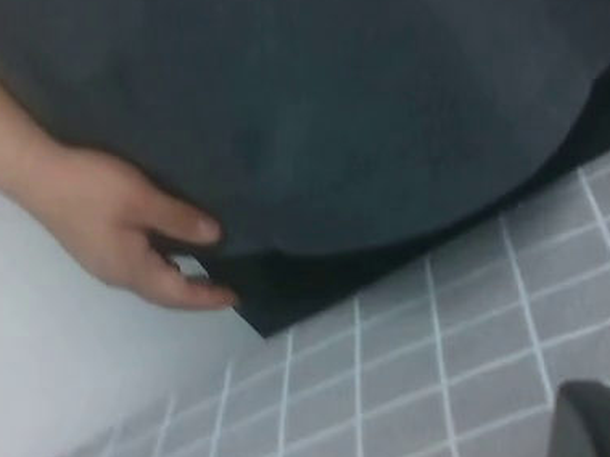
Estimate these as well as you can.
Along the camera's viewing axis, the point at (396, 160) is 53 cm out.
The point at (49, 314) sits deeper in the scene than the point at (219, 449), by 21 cm.
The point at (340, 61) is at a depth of 49 cm.
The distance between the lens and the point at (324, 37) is 48 cm.
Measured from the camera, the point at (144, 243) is 52 cm away.
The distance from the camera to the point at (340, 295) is 65 cm.
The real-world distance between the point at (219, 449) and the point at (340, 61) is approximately 25 cm.
